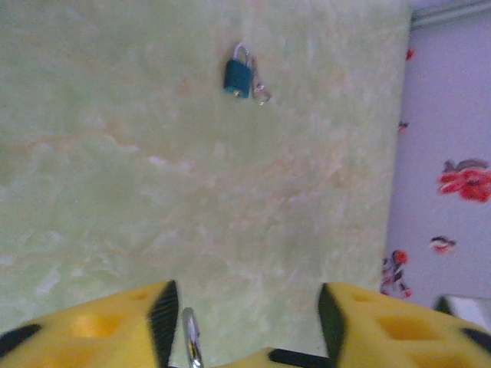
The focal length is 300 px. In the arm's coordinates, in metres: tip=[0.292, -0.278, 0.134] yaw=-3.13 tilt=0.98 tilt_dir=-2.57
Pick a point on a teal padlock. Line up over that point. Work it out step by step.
Teal padlock: pixel (238, 75)
Where the gripper would land: (85, 227)
Gap right in the picture ~ 0.113 m
Gap up in the picture ~ 0.110 m
Picture right, in the arm's axes = (cos(yaw), sin(yaw)) = (cos(-3.13), sin(-3.13)) = (-1.000, -0.012)
Picture up, in the arm's axes = (-sin(yaw), cos(yaw)) = (0.012, -1.000)
Move = gap right * picture right + gap up * picture up = 0.113 * (-1.000, -0.012) + 0.110 * (0.012, -1.000) = (-0.112, -0.111) m
Target = tip + move = (0.292, -0.278) + (-0.112, -0.111) = (0.180, -0.389) m
Length of the move = sqrt((-0.112)**2 + (-0.111)**2) = 0.158 m
Already lined up (within 0.02 m)? 0.158 >= 0.02, so no
